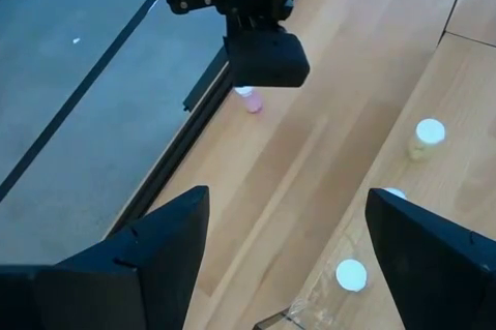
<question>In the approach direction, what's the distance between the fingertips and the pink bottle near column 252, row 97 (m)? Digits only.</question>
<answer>0.367</answer>
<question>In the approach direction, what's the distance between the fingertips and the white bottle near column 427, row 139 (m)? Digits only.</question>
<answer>0.215</answer>
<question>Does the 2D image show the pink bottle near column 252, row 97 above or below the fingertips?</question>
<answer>above</answer>
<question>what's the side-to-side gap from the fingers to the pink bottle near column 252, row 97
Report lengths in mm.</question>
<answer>left 21</answer>
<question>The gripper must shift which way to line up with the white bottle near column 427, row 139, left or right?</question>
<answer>right</answer>
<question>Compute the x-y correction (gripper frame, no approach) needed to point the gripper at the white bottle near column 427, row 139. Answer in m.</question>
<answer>right 0.155 / down 0.050</answer>
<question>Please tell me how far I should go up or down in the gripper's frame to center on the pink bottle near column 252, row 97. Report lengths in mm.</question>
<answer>down 40</answer>
